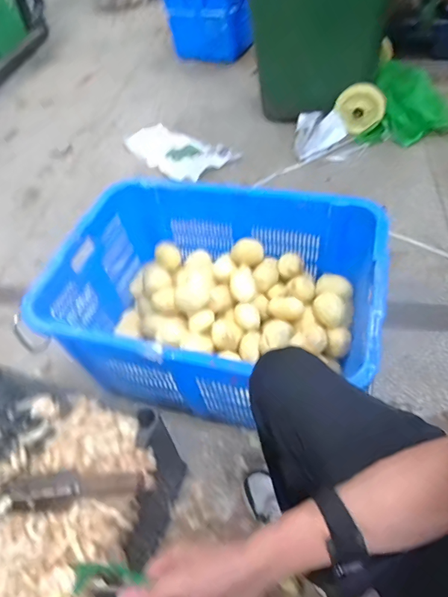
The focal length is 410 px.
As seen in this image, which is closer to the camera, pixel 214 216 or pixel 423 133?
pixel 214 216

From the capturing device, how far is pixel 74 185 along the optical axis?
169.2cm

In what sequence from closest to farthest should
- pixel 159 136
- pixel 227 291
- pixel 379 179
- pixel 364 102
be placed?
pixel 227 291, pixel 379 179, pixel 364 102, pixel 159 136

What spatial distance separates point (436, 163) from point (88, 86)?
1.72m

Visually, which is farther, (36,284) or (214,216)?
(214,216)

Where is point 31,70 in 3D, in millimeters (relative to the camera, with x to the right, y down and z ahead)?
(-1076, -1275, 2265)

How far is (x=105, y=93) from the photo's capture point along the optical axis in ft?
6.68

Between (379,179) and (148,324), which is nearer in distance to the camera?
(148,324)

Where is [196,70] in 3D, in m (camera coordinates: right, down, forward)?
(-0.159, -1.300, 2.305)

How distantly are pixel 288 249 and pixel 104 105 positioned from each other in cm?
145.8

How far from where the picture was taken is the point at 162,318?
0.97 meters

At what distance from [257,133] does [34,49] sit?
163.1 centimetres

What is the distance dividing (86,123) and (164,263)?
116.8 cm

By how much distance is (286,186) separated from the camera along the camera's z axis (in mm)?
1449

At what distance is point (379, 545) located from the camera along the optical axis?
0.37 metres

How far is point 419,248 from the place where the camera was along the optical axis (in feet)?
3.80

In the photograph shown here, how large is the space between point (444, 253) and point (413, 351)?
34.9 cm

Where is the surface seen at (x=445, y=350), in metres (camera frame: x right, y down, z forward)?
(0.528, 0.124, 0.966)

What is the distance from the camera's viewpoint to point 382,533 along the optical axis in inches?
14.74

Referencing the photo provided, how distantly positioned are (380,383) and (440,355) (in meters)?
0.16

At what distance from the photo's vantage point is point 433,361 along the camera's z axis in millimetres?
958

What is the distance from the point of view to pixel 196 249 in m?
1.12

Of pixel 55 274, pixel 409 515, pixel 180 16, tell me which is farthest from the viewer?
pixel 180 16
